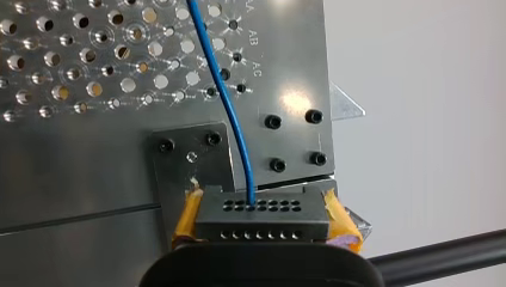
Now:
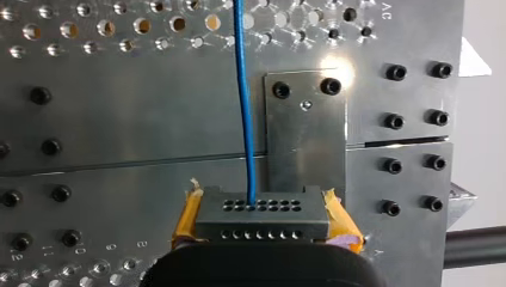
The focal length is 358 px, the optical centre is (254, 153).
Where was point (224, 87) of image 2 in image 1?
[112, 147]
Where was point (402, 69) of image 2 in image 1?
[277, 119]
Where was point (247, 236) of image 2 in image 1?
moved
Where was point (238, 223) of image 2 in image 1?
on the gripper
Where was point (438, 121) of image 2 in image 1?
[317, 161]
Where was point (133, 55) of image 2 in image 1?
[17, 124]
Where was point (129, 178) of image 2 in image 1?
[23, 241]
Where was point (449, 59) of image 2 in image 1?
[319, 106]
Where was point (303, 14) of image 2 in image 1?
[181, 76]
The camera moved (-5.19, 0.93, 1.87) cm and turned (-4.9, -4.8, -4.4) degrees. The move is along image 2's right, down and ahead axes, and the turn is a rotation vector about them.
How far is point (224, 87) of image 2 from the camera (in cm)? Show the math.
Match in image 1: (112, 147)
Lens distortion: small
Without the rotation = (112, 147) rotated by (4.9, 4.8, 4.4) degrees = (147, 107)
Shift in x = 147 - 224 = -77 px
Pixels from centre = 147 - 254 = -107 px
Depth = (focal length * move right - pixels from centre * move ahead) / shift = (358 * (-5.19) - (-107) * 1.87) / (-77) = (-1858.02 - (-200.09)) / (-77) = -1657.93 / (-77) = 21.5 cm
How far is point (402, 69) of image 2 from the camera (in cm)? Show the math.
Match in image 1: (277, 119)
Lens distortion: small
Without the rotation = (277, 119) rotated by (4.9, 4.8, 4.4) degrees = (312, 90)
Shift in x = 312 - 402 = -90 px
Pixels from centre = 312 - 254 = 58 px
Depth = (focal length * move right - pixels from centre * move ahead) / shift = (358 * (-5.19) - 58 * 1.87) / (-90) = (-1858.02 - 108.46) / (-90) = -1966.48 / (-90) = 21.8 cm
